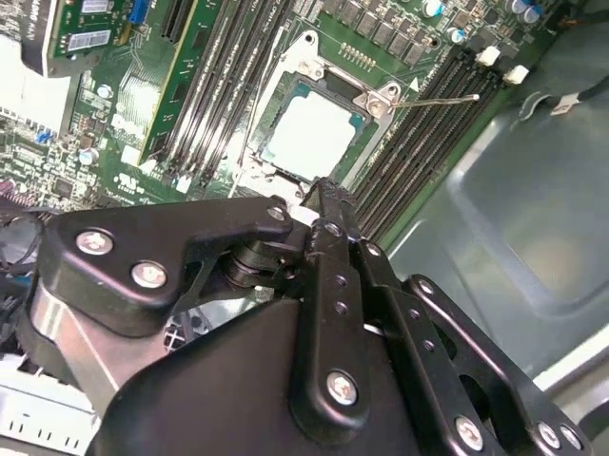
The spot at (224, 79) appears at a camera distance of 21.6 cm.
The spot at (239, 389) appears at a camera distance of 6.1 cm.
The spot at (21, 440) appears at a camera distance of 26.5 cm.
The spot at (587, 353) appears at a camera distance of 12.0 cm.
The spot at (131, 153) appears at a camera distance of 24.2 cm.
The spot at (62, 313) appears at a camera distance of 6.6 cm.
